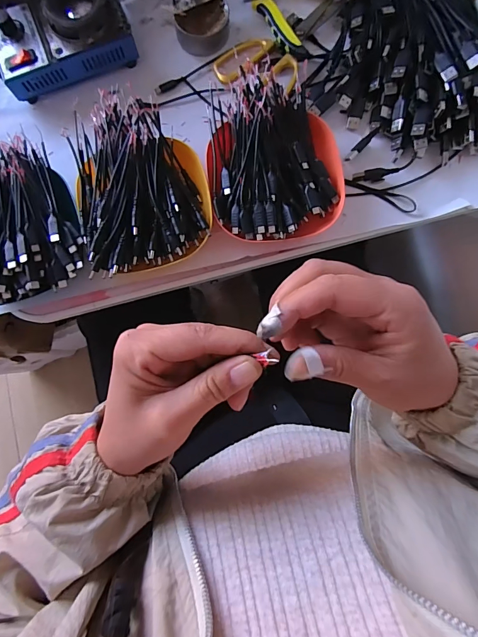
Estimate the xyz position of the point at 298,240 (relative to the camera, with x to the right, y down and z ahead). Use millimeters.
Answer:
(62, -84, 387)

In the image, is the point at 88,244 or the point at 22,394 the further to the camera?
the point at 22,394

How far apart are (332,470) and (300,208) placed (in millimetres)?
242

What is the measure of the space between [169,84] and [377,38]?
0.776 feet

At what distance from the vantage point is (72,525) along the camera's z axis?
226 mm

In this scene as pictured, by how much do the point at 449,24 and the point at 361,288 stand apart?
0.395 meters

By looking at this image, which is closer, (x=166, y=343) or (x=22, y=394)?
(x=166, y=343)

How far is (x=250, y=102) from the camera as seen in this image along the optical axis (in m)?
0.359

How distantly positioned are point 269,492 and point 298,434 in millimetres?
92

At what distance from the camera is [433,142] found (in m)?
0.398

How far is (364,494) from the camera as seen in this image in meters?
0.236

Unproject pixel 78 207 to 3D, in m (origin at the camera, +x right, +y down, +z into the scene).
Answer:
(-0.166, -0.115, 0.368)

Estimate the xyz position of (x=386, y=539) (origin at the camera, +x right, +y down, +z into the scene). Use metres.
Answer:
(0.081, 0.121, 0.213)

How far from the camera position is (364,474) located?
0.830 feet

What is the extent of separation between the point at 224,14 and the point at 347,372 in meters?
0.431

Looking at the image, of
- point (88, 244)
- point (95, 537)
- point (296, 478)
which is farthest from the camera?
point (88, 244)

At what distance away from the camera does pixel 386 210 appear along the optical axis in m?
0.400

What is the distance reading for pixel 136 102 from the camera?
365 mm

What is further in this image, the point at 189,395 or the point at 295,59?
the point at 295,59

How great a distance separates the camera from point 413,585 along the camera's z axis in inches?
7.51

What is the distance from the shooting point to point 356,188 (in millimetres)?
406

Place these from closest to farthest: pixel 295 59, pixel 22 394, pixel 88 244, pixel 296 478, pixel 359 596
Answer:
pixel 359 596 < pixel 296 478 < pixel 88 244 < pixel 295 59 < pixel 22 394
